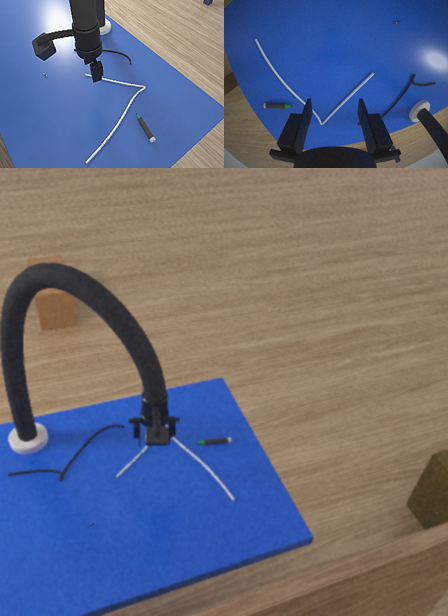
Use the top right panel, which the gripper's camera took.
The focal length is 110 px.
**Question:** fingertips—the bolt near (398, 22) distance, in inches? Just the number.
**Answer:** 8.7

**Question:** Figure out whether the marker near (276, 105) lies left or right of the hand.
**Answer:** left

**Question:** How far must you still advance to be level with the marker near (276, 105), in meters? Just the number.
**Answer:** 0.098

